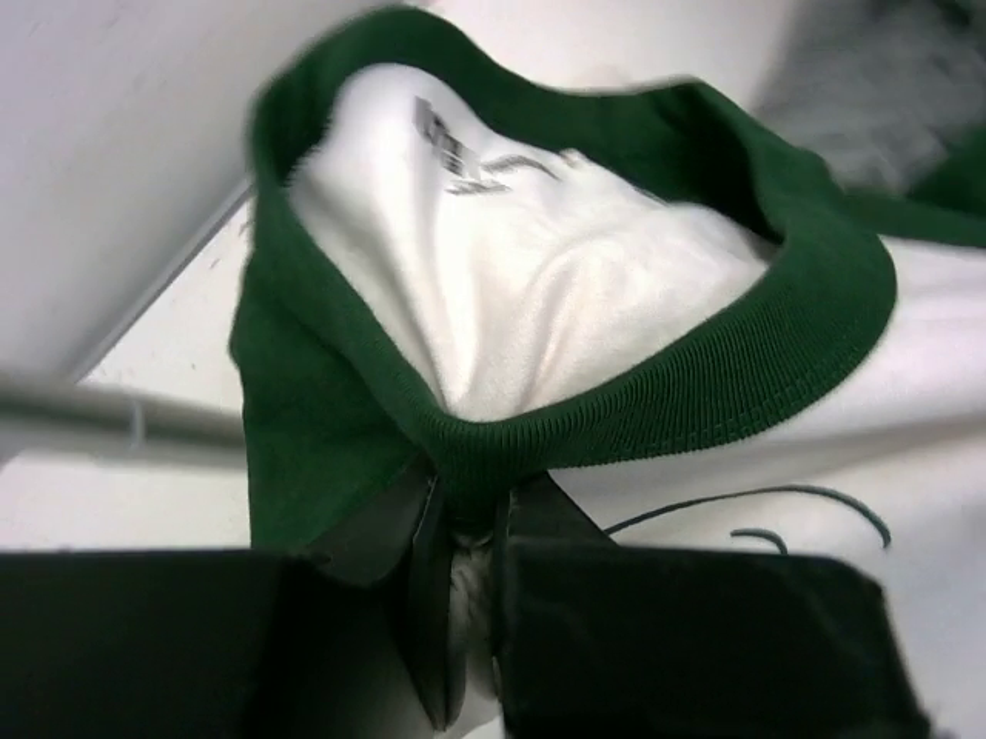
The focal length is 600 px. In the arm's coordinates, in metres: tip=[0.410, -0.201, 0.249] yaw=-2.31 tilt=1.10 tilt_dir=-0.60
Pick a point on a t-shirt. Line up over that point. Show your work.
T-shirt: pixel (512, 277)
Spot straight below the gripper: (473, 444)
Offset right in the image ≈ 0.011 m
Offset up in the image ≈ 0.041 m
Image right, in the arm's axes = (cos(yaw), sin(yaw)) = (cos(-2.31), sin(-2.31)) = (-0.674, -0.739)
Image up, in the arm's axes = (-sin(yaw), cos(yaw)) = (0.739, -0.674)
Move = offset right × image right + offset up × image up = 0.011 × (-0.674, -0.739) + 0.041 × (0.739, -0.674) = (0.023, -0.036) m
Goal = tip + move = (0.410, -0.201) + (0.023, -0.036) = (0.433, -0.237) m
Distance to move = √(0.023² + (-0.036)²) = 0.043 m
Lined up already (within 0.02 m)? 0.043 ≥ 0.02, so no
